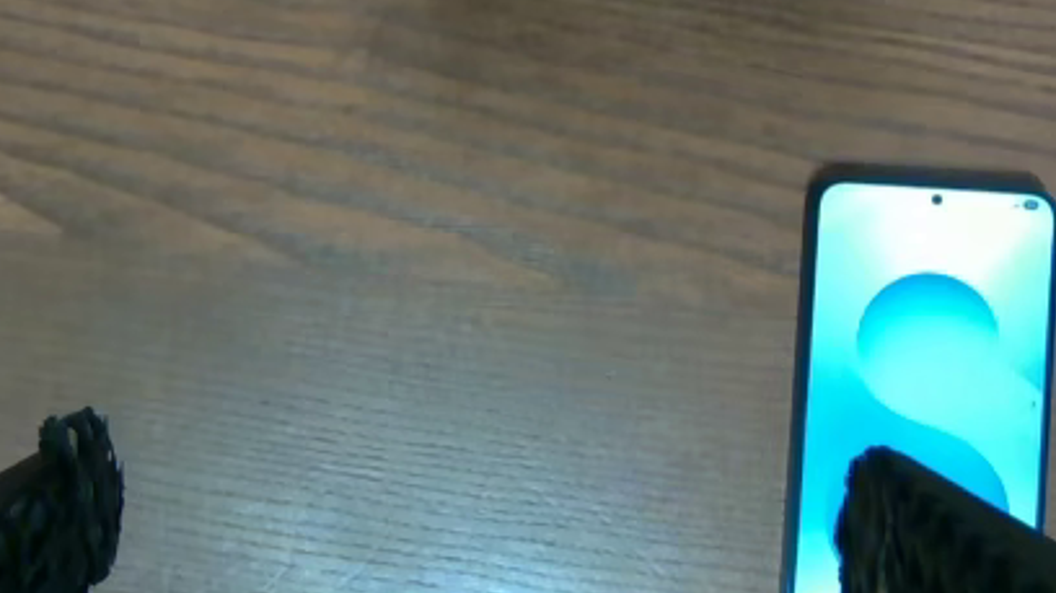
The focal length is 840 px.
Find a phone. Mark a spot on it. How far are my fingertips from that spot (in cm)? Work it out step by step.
Where the fingertips would meet: at (469, 500), depth ≈ 9.5 cm
Phone: at (927, 275), depth ≈ 25.7 cm
Ahead = object depth - fingertip depth = 25.7 - 9.5 = 16.2 cm
Right of the fingertips ≈ 13.9 cm
Down from the fingertips ≈ -1.1 cm
Total distance = sqrt(ahead^2 + right^2 + down^2) = sqrt(16.2^2 + 13.9^2 + (-1.1)^2) = 21.4 cm
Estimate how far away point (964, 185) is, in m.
0.261
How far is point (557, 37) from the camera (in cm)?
26.9
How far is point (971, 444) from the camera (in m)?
0.255
